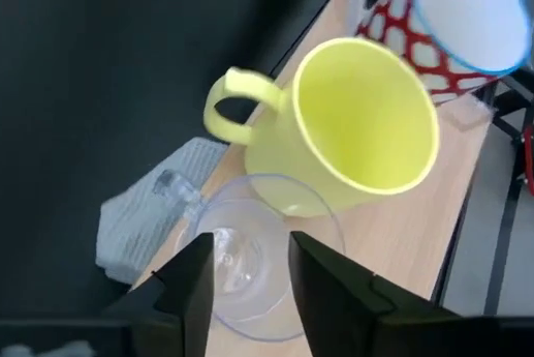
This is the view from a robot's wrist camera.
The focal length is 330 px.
Q1. Which direction, right or left, would a robot push the yellow mug to get it to the handle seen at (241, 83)?
A1. left

Q2. Can you tell me whether moving the gripper 20 cm forward would leave its fingertips short of the yellow mug? Reply YES or NO.
A2. NO

